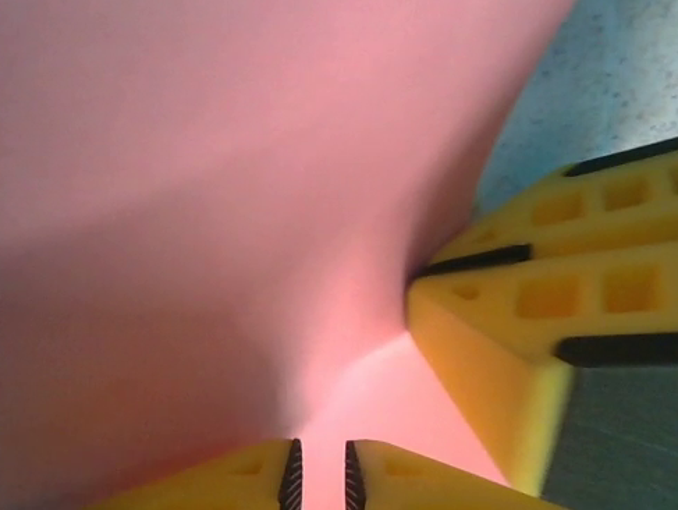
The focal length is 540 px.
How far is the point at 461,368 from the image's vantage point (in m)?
0.096

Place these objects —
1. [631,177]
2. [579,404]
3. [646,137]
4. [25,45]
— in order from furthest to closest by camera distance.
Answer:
[646,137] > [631,177] > [579,404] > [25,45]

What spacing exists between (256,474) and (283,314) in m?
0.025

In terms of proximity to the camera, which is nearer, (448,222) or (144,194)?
(144,194)

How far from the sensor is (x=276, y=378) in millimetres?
91

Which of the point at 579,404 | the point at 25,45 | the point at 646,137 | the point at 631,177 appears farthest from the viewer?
the point at 646,137

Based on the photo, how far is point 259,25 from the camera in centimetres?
7.1

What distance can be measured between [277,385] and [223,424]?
0.037 feet

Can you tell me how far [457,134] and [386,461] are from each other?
0.062m

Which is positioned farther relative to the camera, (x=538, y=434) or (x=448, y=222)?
(x=448, y=222)

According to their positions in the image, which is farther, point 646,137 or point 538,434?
point 646,137

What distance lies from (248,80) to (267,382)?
0.158ft

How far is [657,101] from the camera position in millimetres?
170

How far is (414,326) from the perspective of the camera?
0.109 meters

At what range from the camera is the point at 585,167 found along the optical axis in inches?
4.42

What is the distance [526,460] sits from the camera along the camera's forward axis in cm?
8.7

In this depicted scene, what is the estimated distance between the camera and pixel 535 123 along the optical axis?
0.125m

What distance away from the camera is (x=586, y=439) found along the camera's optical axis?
3.10 inches

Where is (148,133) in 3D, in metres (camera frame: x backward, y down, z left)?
(-0.065, -0.015, 0.023)

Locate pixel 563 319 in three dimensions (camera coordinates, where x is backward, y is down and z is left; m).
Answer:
(-0.080, 0.009, -0.033)

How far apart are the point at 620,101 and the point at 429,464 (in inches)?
4.81

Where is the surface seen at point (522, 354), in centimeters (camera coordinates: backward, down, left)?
(-7.8, 1.4, -2.6)
